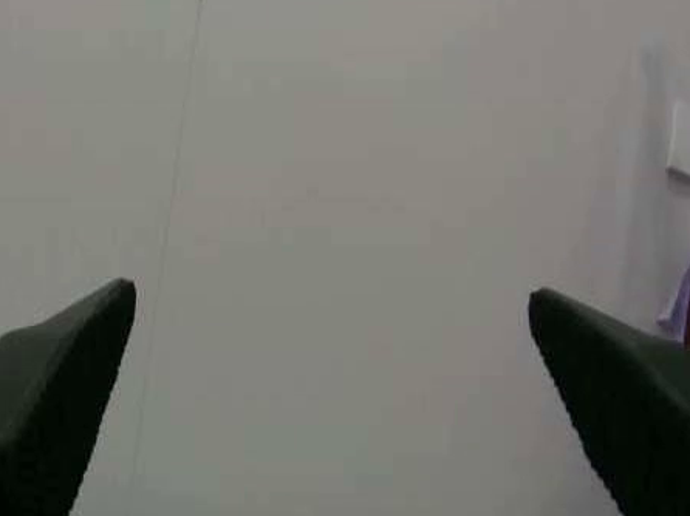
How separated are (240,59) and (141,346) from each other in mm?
280

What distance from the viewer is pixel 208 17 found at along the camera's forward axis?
58.2 cm

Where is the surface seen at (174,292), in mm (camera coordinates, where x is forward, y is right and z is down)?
(567, -200, 30)

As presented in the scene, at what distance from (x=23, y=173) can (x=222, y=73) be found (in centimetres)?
24.3

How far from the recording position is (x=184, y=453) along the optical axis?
57.9 centimetres

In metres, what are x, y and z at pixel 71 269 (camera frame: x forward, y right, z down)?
(0.527, -0.303, 0.009)

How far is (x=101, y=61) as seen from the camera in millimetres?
544

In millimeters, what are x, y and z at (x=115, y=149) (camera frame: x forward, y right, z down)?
(545, -259, -92)

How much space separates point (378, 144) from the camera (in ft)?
2.181

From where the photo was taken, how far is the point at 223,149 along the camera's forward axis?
0.584m

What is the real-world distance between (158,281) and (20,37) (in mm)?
256

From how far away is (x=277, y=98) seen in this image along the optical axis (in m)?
0.613

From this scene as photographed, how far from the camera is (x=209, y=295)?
58.3 cm

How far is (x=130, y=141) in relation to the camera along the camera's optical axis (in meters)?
0.548

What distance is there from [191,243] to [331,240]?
0.175m

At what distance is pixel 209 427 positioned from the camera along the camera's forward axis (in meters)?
0.590

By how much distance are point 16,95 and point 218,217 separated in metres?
0.249

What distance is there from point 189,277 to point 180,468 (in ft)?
0.575
